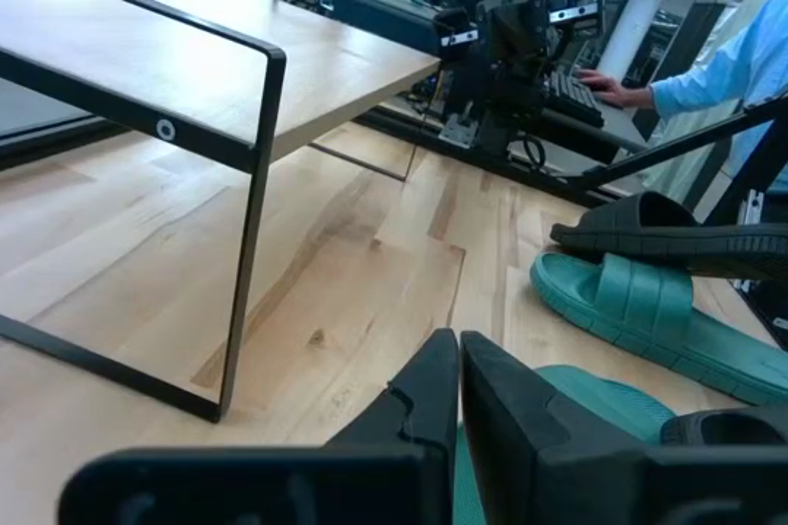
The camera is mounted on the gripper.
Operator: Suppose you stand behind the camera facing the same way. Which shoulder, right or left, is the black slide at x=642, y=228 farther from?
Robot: Left.
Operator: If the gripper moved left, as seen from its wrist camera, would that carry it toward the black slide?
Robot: No.
